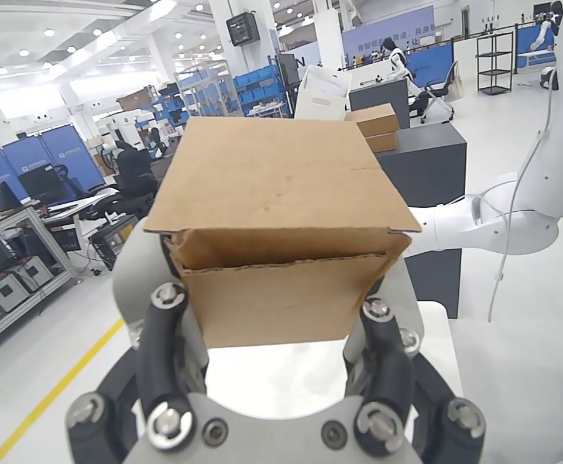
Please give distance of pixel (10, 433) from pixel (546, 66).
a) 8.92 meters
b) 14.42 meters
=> a) 8.92 meters
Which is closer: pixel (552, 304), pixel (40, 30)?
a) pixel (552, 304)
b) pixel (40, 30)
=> a) pixel (552, 304)
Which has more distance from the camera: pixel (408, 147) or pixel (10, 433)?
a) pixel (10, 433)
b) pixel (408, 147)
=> a) pixel (10, 433)
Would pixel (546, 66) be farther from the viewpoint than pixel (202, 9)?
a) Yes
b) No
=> b) No
